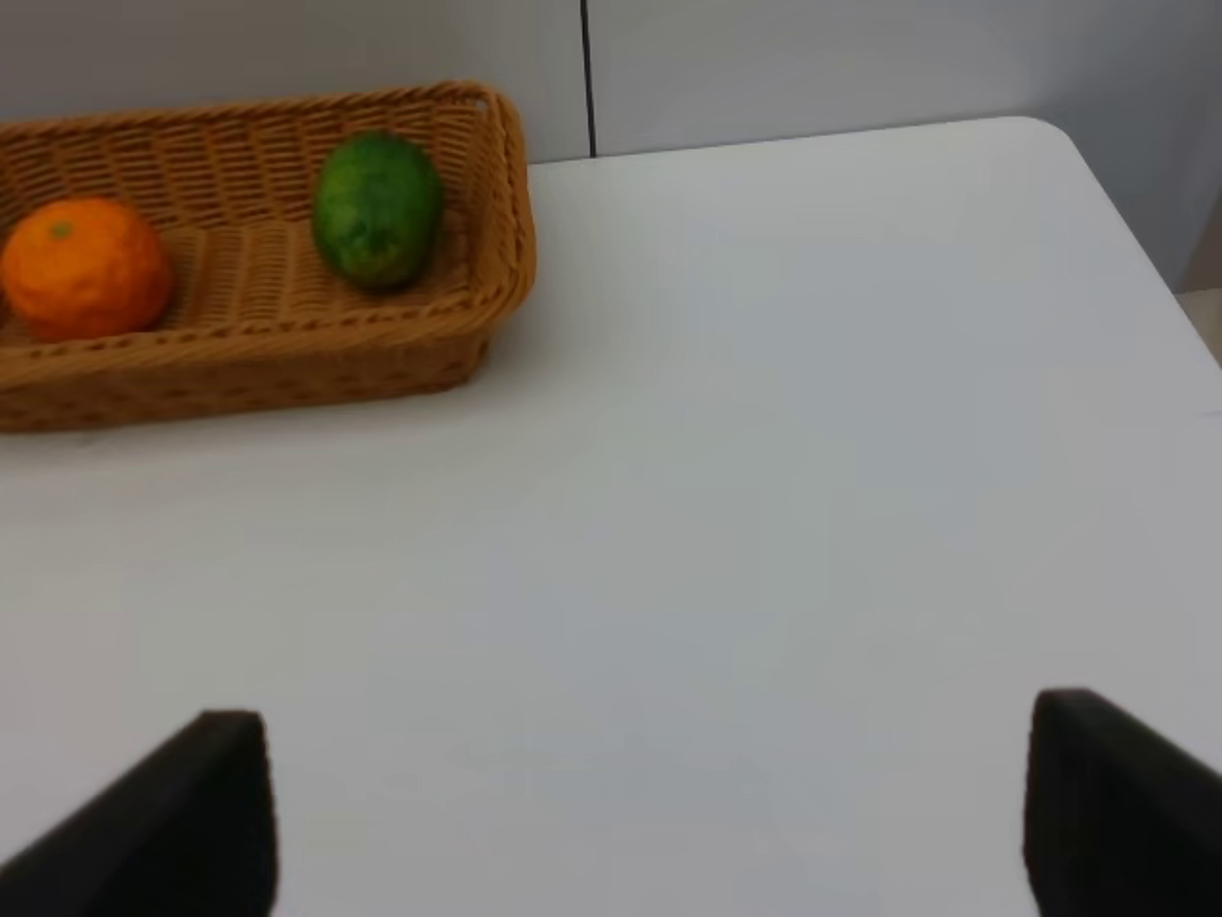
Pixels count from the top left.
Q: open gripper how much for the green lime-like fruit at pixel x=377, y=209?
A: 5.6 cm
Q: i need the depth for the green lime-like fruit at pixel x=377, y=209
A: 48.9 cm
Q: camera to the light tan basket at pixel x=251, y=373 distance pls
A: 47.3 cm
